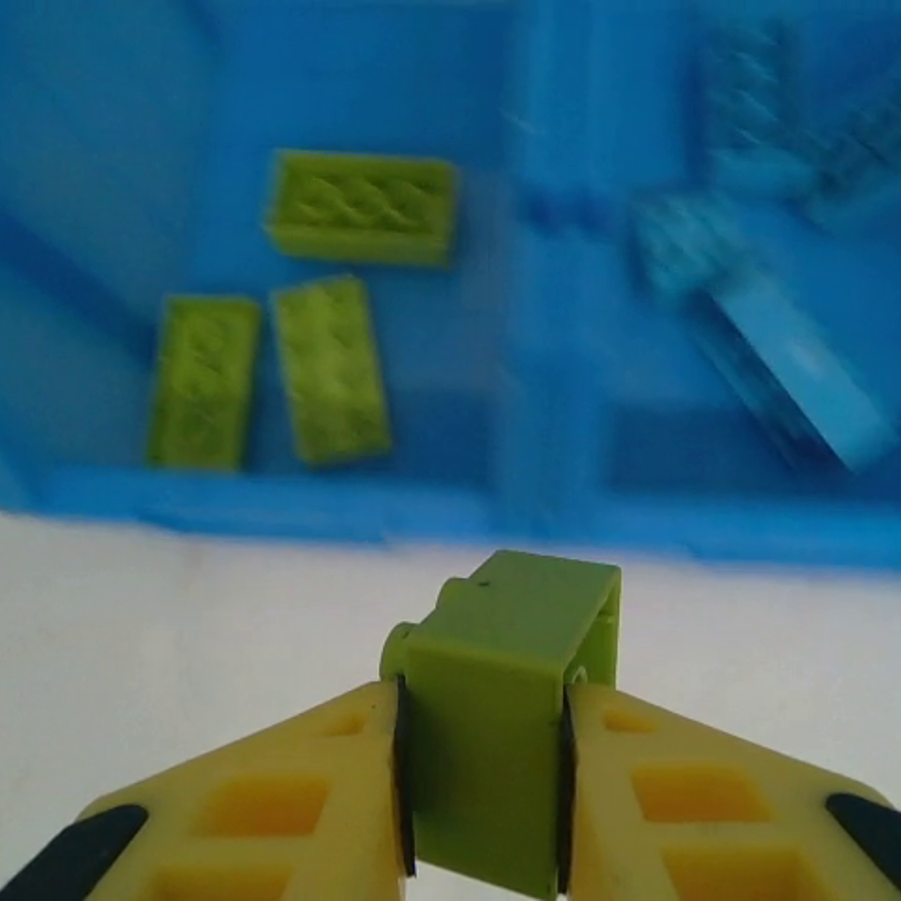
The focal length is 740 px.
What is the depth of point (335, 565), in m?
0.251
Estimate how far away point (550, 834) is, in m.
0.082
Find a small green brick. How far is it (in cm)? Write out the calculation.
Position in the image: (213, 333)
Opposite edges: (158, 376), (251, 388)
Apparent size = sqrt((251 - 158)**2 + (388 - 376)**2) = 94 px
Real size ~ 3.3 cm
Depth = focal length * real size / apparent size = 740 * 3.3 / 94 = 26.0 cm
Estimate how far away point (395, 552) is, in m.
0.251
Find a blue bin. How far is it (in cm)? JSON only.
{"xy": [87, 169], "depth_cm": 21.8}
